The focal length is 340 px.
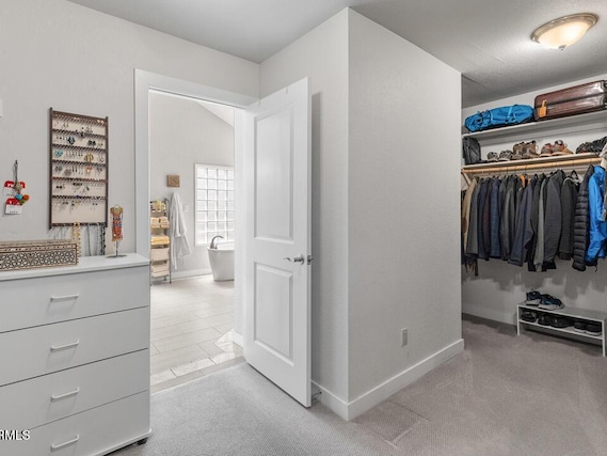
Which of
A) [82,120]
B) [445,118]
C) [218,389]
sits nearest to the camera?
[82,120]

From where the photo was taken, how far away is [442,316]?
287 cm

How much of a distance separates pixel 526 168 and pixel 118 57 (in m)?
3.80

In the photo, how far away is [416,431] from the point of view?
197 centimetres

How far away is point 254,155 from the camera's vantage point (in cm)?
261

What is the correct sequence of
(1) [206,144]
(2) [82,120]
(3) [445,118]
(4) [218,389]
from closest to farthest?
(2) [82,120] < (4) [218,389] < (3) [445,118] < (1) [206,144]

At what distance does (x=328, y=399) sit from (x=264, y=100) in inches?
82.9

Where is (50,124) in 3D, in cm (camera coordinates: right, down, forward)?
(-143, -58, 189)

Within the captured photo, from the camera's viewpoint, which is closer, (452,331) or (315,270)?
(315,270)

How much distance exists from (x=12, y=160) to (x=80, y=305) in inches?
34.9

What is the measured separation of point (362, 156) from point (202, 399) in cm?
192

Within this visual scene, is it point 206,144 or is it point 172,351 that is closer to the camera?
point 172,351

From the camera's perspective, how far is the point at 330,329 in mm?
2233

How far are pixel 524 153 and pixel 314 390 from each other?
3.01m

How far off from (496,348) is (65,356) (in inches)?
130

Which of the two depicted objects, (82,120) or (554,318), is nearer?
(82,120)

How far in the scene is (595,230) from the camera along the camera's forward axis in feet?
9.49

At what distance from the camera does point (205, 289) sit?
17.5ft

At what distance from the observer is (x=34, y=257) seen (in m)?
1.59

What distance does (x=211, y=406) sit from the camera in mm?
2198

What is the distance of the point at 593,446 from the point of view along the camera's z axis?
6.03 ft

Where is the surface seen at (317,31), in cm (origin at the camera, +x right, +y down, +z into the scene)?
(9, -128, 224)

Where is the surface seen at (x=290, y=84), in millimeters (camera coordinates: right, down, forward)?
(-91, -988, 2361)
